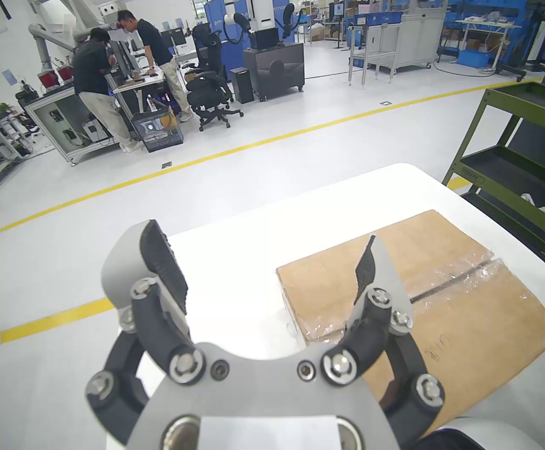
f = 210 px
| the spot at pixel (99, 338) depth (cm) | 105 |
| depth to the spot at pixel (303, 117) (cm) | 258 |
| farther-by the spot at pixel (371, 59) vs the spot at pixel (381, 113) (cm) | 100 |
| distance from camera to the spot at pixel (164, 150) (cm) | 249 |
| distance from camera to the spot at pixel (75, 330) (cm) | 110 |
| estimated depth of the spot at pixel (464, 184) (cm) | 147 |
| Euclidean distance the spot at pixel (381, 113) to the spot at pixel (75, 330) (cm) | 345 |
